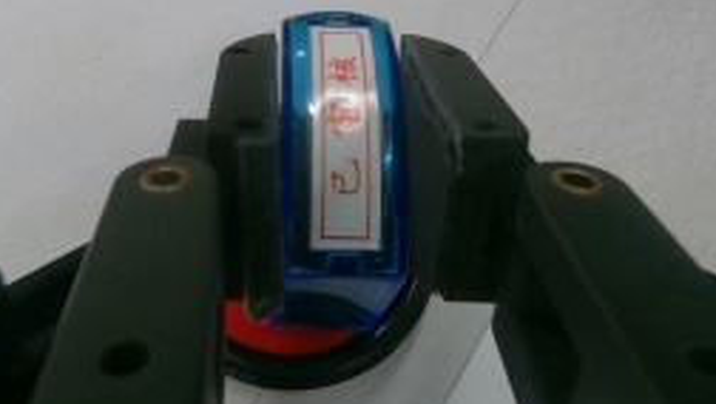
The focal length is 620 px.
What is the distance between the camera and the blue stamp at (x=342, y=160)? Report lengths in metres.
0.094
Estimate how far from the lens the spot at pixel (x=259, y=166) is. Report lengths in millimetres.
83
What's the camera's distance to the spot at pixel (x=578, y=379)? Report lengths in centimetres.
6.9
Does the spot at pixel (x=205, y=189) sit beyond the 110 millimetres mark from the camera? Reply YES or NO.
NO
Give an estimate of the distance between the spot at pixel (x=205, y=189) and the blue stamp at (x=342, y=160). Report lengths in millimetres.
25
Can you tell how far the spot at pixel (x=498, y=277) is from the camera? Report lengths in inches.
3.6
